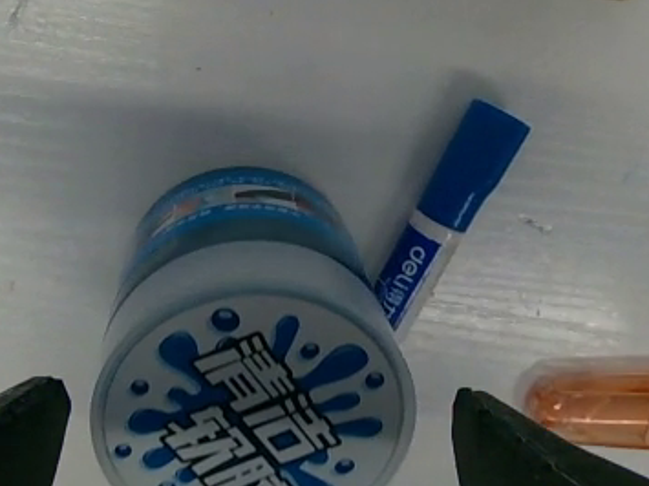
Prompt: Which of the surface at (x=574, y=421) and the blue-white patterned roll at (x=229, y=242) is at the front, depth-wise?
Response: blue-white patterned roll at (x=229, y=242)

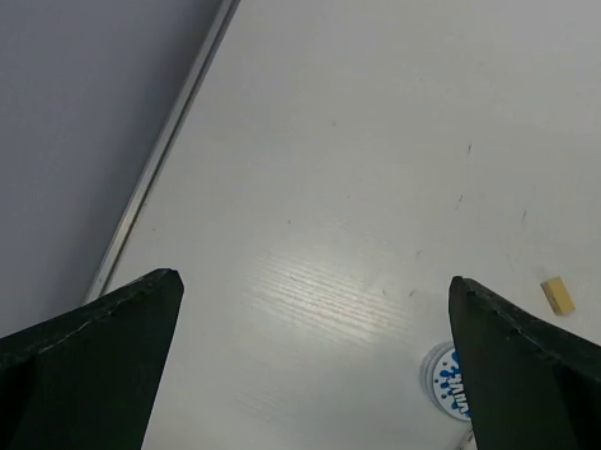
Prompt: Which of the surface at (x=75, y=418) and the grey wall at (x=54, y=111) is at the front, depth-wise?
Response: surface at (x=75, y=418)

